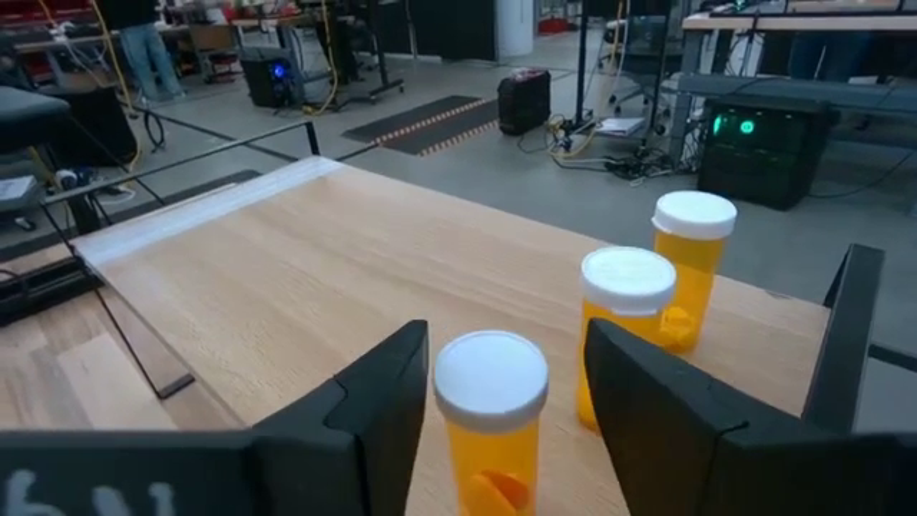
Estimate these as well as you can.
After going 6 cm forward, am I still short of the orange medicine bottle at 625,273? (Y/N)
Answer: N.
What is the fingertip distance to the white cap at 695,215? In cm, please.
Answer: 9.6 cm.
The orange medicine bottle at 625,273 is to the right of the end effector, true? (Y/N)
Answer: Y.
